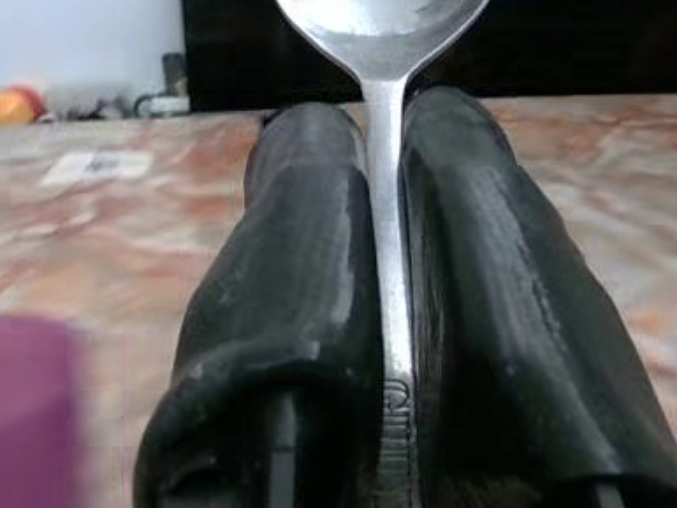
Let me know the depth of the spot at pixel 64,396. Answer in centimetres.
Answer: Somewhere near 23.7 cm.
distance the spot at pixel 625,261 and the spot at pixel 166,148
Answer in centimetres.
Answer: About 49.7 cm apart.
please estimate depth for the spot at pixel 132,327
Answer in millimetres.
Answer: Approximately 428 mm.
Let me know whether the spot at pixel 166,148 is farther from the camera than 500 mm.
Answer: Yes.
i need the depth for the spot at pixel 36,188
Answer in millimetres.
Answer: It's 660 mm away.
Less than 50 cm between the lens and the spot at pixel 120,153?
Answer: No.
